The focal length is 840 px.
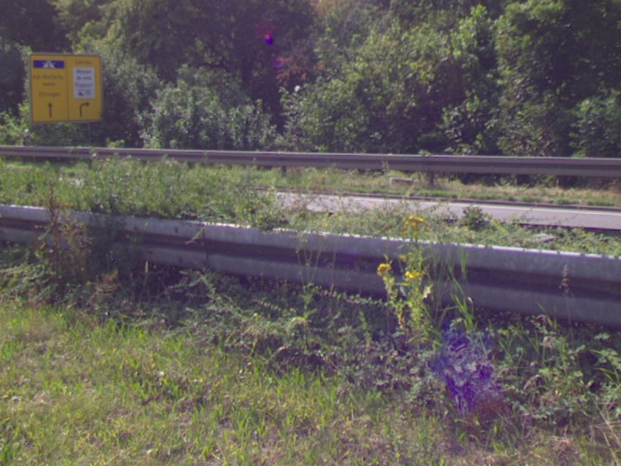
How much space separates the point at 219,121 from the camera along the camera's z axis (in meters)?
26.1

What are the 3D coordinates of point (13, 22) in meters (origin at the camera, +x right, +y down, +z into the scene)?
(-22.74, -15.60, 62.26)

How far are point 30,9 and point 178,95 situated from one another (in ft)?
146

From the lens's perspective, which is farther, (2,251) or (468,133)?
(468,133)

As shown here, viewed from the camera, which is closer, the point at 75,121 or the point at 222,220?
the point at 222,220

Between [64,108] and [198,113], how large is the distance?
16.1ft

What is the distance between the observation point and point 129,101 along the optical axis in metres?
29.8

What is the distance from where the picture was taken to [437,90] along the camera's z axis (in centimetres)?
2166

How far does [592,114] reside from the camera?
52.5ft

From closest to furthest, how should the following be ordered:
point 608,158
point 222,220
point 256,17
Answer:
1. point 222,220
2. point 608,158
3. point 256,17

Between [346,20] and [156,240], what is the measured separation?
44.6 meters

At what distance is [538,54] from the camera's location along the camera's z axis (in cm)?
1787

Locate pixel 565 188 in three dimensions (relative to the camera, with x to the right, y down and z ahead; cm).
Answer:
(520, -89, 1716)

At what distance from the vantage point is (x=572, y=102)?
1782 centimetres

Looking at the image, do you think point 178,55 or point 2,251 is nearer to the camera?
point 2,251

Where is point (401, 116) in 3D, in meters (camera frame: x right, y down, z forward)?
(2.40, -2.99, 21.82)

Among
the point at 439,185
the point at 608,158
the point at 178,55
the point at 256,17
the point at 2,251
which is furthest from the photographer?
the point at 256,17

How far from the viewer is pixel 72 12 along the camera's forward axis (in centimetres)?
5052

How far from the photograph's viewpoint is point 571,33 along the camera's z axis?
17259mm

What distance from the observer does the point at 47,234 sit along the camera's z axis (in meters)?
6.30

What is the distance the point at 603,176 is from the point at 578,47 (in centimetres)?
433

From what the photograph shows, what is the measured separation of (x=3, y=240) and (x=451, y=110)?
15.4 metres

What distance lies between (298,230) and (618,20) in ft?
50.0
